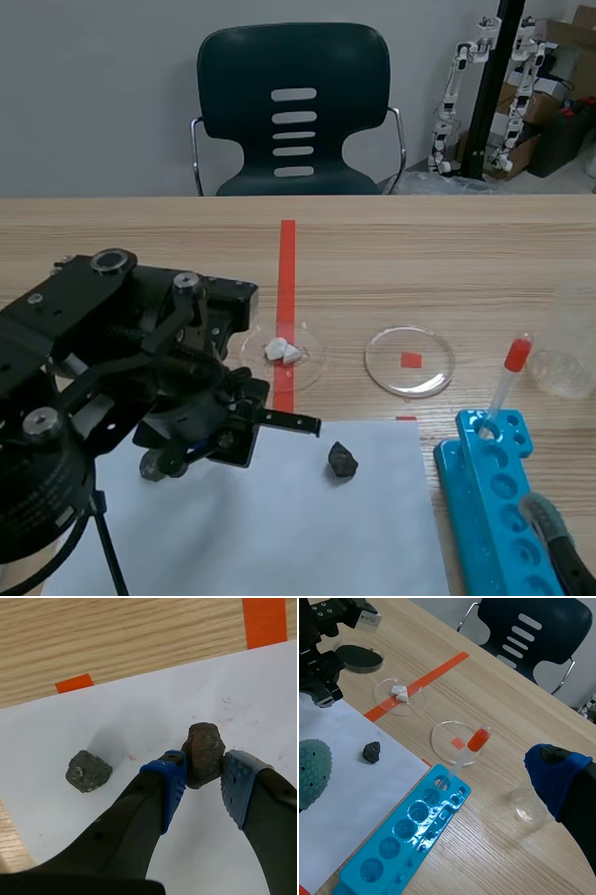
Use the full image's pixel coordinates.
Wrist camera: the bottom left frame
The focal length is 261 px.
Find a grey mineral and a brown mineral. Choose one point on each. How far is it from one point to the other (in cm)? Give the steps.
Grey mineral: pixel (88, 770), depth ≈ 13.5 cm
Brown mineral: pixel (204, 752), depth ≈ 13.5 cm
Difference in the image plane ≈ 6.1 cm
Depth difference = 13.5 - 13.5 = 0.0 cm
Straight-line distance = sqrt(difference in the image plane^2 + depth difference^2) = sqrt(6.1^2 + 0.0^2) = 6.1 cm
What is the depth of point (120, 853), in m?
0.07
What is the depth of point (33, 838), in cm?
17.4
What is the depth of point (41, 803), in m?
0.16
